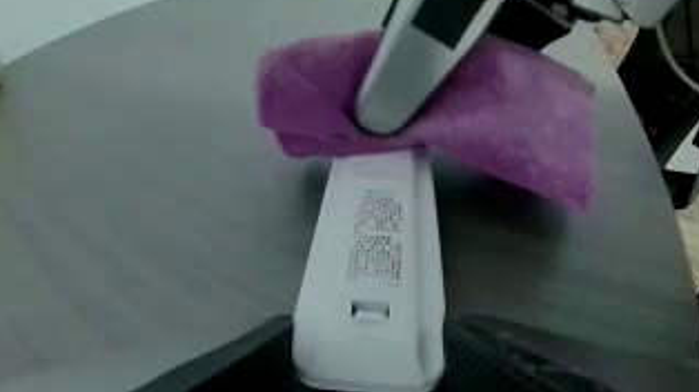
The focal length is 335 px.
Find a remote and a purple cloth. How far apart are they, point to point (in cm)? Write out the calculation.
Remote: at (370, 248), depth ≈ 10.8 cm
Purple cloth: at (455, 110), depth ≈ 14.3 cm
Gap in the image plane ≈ 6.3 cm
Depth gap = 14.3 − 10.8 = 3.5 cm
Total distance = √(gap in the image plane² + depth gap²) = √(6.3² + 3.5²) = 7.2 cm
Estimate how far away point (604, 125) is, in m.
0.220
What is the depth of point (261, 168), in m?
0.184
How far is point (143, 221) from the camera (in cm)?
15.1
